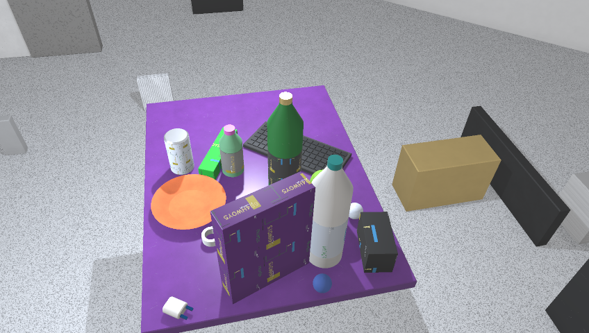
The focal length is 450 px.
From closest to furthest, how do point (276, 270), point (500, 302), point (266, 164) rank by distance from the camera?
point (276, 270), point (266, 164), point (500, 302)

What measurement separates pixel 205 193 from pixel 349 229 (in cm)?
39.6

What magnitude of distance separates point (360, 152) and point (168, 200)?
151.3 cm

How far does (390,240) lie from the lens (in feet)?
3.361

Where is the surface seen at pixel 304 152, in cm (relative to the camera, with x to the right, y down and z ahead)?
(3.0, -4.0, 131.8)

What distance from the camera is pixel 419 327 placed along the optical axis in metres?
1.773

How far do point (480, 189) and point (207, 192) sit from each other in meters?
1.532

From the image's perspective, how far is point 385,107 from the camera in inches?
110.91

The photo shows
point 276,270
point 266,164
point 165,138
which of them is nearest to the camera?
point 276,270

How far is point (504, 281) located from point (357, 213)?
1160 millimetres

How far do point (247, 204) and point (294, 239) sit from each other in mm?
170

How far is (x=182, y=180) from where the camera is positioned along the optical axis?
48.14 inches

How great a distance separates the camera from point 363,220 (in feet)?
3.489

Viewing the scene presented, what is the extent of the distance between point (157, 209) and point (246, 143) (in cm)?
33.8

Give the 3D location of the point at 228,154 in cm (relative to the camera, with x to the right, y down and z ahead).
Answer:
(-17.9, -3.3, 120.1)

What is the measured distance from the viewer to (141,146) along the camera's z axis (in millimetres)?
2495

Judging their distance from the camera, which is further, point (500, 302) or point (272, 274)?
point (500, 302)

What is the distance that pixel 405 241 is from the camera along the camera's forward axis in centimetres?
207.1

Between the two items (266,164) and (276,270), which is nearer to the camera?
(276,270)

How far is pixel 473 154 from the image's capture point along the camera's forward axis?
82.61 inches

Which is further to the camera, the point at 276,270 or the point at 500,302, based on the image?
the point at 500,302

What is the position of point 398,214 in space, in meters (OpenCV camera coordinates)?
(0.509, 0.237, 2.188)

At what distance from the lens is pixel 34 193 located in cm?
222.6
